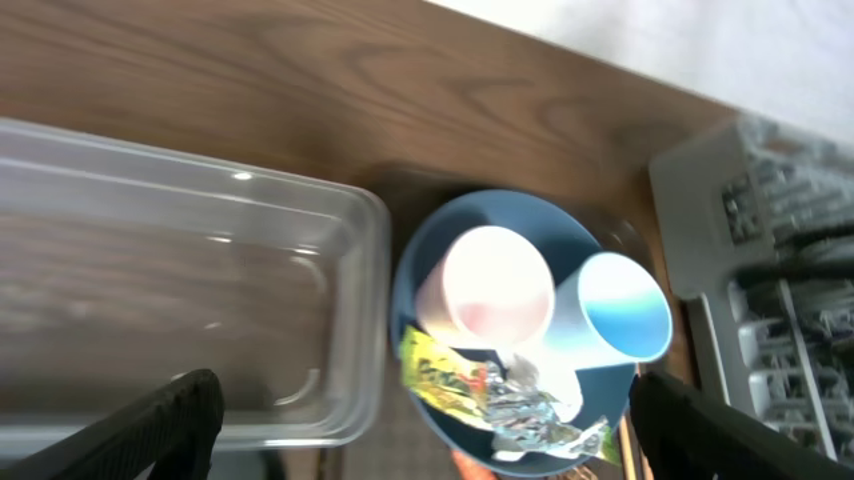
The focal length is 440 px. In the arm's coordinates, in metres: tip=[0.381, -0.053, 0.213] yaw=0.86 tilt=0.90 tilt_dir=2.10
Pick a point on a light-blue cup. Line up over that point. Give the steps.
Light-blue cup: at (597, 295)
Spot straight below the gripper: (300, 404)
Gap right in the picture ~ 0.198 m
Gap up in the picture ~ 0.080 m
Picture right, in the arm's axes = (cos(yaw), sin(yaw)) = (cos(0.86), sin(0.86)) = (0.652, 0.758)
Picture up, in the arm's axes = (-sin(yaw), cos(yaw)) = (-0.758, 0.652)
Move = gap right * picture right + gap up * picture up = 0.198 * (0.652, 0.758) + 0.080 * (-0.758, 0.652) = (0.068, 0.202) m
Target = tip + move = (0.381, -0.053) + (0.068, 0.202) = (0.449, 0.149) m
Length of the move = sqrt(0.068**2 + 0.202**2) = 0.213 m
Lined up to begin with (within 0.02 m)? 0.213 >= 0.02, so no
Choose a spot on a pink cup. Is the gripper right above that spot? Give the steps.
Pink cup: at (485, 299)
Spot straight below the gripper: (300, 404)
Gap right in the picture ~ 0.094 m
Gap up in the picture ~ 0.062 m
Picture right, in the arm's axes = (cos(yaw), sin(yaw)) = (cos(0.86), sin(0.86)) = (0.652, 0.758)
Picture up, in the arm's axes = (-sin(yaw), cos(yaw)) = (-0.758, 0.652)
Move = gap right * picture right + gap up * picture up = 0.094 * (0.652, 0.758) + 0.062 * (-0.758, 0.652) = (0.014, 0.112) m
Target = tip + move = (0.381, -0.053) + (0.014, 0.112) = (0.395, 0.059) m
Length of the move = sqrt(0.014**2 + 0.112**2) = 0.113 m
Lined up (within 0.02 m)? 0.113 >= 0.02, so no
